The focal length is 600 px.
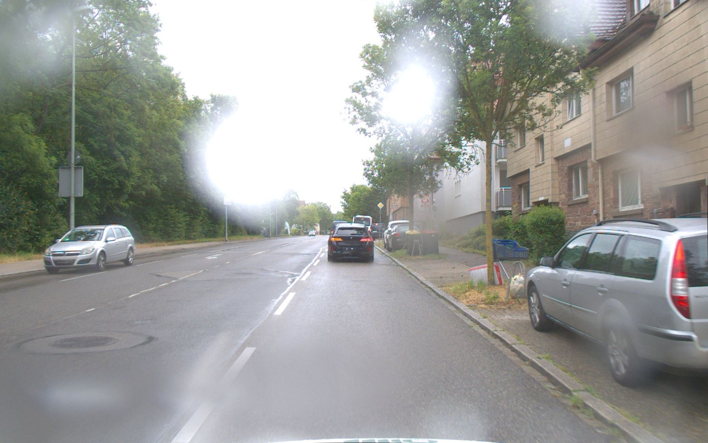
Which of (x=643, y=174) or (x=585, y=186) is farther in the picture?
(x=585, y=186)

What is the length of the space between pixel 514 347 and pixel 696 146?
9131 mm

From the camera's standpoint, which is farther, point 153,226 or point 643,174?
point 153,226

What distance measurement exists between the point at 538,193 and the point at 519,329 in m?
16.8

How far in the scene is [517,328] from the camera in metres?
8.55

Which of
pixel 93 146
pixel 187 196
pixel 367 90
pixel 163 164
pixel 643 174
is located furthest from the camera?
pixel 187 196

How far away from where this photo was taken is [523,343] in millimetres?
7549

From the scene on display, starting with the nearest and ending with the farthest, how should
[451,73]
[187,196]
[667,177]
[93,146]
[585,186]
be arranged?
1. [451,73]
2. [667,177]
3. [585,186]
4. [93,146]
5. [187,196]

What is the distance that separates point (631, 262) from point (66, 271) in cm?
1837

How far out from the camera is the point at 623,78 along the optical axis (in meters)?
17.8

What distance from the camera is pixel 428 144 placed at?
96.6 ft

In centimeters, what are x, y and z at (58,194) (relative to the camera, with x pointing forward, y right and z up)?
(2936, -1484, 110)

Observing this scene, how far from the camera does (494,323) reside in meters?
8.91

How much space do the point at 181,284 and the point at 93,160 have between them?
19.8 meters

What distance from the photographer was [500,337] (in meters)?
8.19

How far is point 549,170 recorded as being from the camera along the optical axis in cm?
2298

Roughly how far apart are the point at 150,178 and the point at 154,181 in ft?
1.82

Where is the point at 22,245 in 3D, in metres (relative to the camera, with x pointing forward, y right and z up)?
(27.88, -15.78, -1.23)

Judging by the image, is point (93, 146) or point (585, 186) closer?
point (585, 186)

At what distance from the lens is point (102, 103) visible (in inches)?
1482

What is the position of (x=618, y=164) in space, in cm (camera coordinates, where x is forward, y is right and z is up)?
(1804, 783, 153)

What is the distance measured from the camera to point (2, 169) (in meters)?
27.0

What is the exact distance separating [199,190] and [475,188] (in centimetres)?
2714
